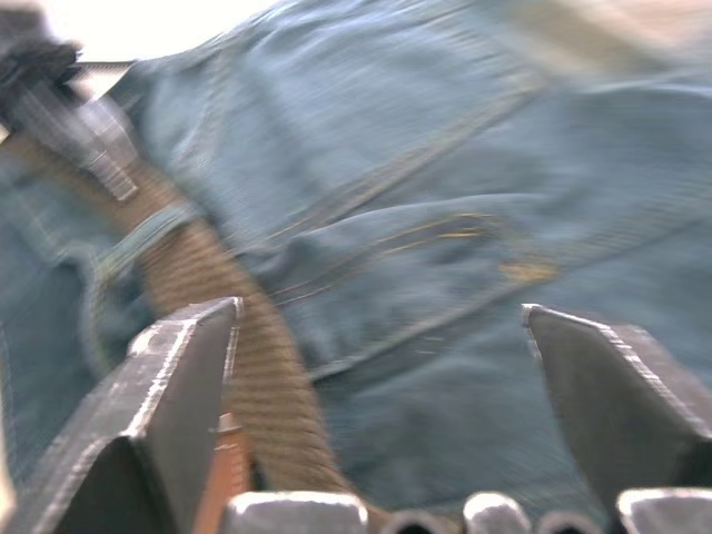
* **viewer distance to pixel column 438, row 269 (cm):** 18.7
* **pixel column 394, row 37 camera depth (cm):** 26.5
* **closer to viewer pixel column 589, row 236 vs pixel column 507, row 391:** pixel column 507, row 391
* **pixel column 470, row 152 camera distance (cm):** 21.9
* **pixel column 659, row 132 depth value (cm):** 21.1
